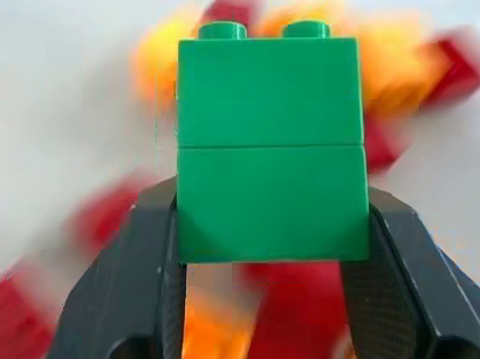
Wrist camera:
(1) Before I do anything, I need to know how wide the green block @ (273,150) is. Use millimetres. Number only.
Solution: 19
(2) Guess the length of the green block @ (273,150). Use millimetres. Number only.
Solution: 32
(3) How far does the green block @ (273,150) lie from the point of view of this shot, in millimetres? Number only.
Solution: 81
